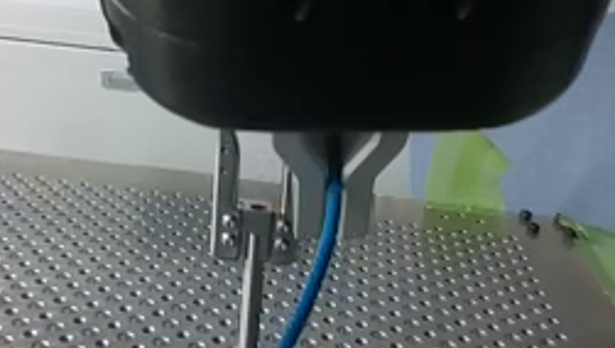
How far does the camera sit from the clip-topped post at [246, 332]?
About 28.0 cm from the camera.
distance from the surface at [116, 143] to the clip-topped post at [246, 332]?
It's about 92.4 cm.
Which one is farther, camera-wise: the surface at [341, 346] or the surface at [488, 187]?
Probably the surface at [488, 187].
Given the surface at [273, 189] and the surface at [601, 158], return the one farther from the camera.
the surface at [601, 158]
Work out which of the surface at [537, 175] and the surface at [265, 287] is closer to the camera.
The closer one is the surface at [265, 287].
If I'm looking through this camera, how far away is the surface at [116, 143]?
Somewhere near 115.5 cm.
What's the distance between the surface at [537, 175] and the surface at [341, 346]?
I'd say 53.4 cm.
